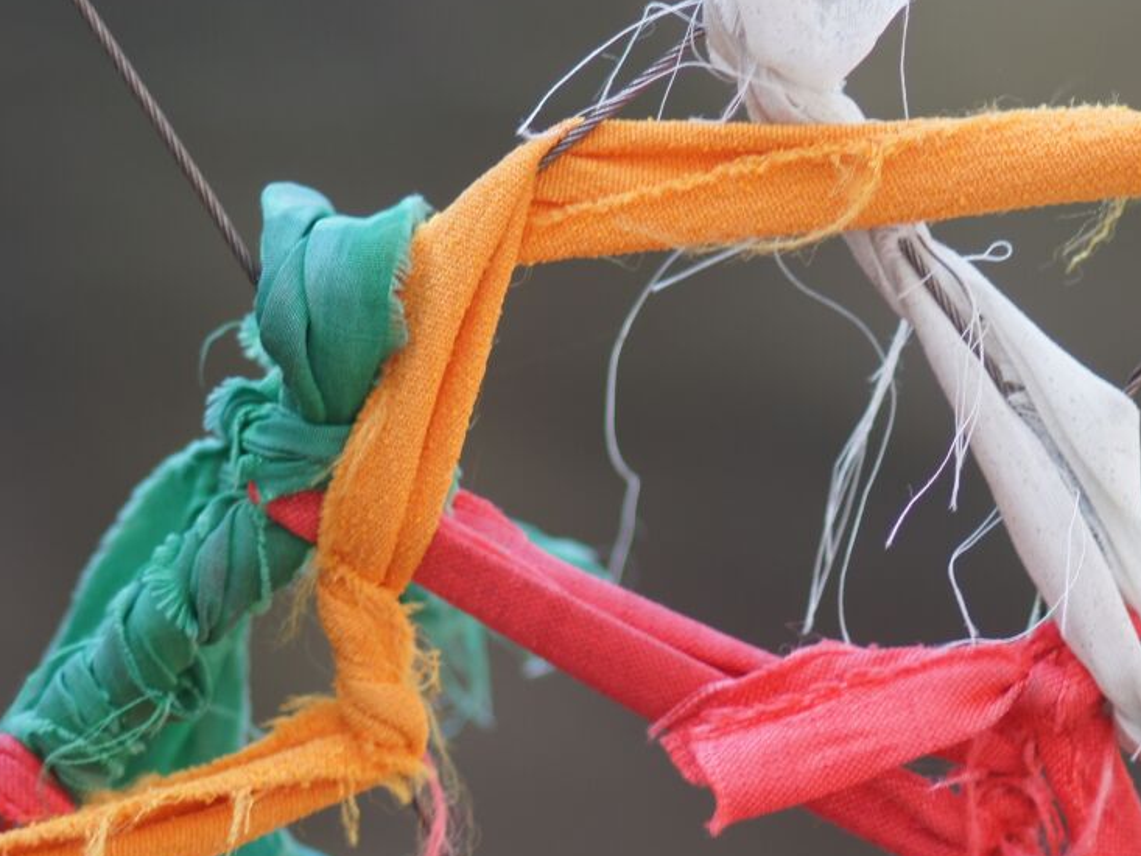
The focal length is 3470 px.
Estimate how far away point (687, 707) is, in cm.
47.1
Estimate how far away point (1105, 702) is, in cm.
48.0
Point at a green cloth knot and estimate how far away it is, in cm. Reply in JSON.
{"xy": [218, 581], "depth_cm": 47.0}
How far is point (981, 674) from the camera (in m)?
0.479
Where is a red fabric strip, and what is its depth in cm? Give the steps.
Position in the image: (618, 648)
Opposite edges: (280, 498), (958, 847)
Size in the image = √((958 - 280)² + (847 - 498)²) = 763 px
True size ≈ 10.4 cm
Depth = focal length × true size / size in the image = 3470 × 10.4 / 763 = 47.3 cm
